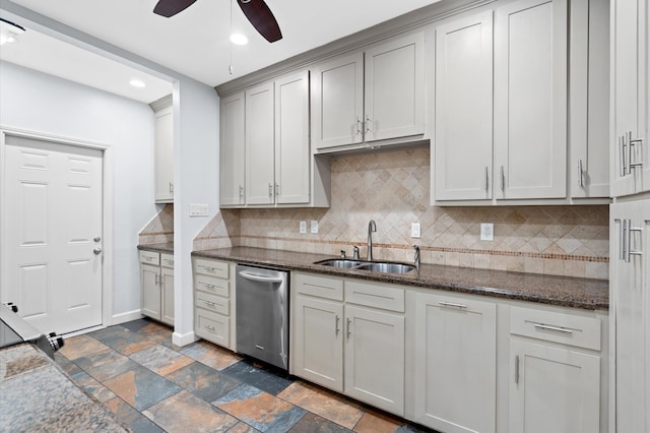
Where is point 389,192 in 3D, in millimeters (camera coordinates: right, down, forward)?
(542, -201, 2650)

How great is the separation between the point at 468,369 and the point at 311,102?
2.28 metres

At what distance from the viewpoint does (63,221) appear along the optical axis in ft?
10.9

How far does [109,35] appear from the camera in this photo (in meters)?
2.45

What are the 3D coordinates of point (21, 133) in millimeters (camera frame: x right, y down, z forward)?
(-2895, -791, 3012)

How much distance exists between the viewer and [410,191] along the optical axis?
2543mm

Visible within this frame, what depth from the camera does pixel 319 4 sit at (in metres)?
2.07

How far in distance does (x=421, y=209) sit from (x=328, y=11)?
1568mm

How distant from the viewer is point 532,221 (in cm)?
207

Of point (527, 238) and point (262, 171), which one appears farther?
point (262, 171)

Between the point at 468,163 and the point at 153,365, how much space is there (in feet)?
9.73

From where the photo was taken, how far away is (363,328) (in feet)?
6.91

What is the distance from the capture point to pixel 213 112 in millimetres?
3430

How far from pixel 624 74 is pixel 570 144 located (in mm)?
708

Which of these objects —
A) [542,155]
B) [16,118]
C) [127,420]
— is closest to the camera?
[127,420]

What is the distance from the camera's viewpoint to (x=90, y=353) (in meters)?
2.94

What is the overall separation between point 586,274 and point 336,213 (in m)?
1.86

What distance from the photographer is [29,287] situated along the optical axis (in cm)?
312

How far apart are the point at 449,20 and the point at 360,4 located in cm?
59

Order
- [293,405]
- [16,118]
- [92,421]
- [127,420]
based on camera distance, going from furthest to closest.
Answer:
[16,118]
[293,405]
[127,420]
[92,421]

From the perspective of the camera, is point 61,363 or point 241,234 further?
point 241,234

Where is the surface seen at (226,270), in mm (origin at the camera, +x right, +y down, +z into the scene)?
(-906, 502, 2916)
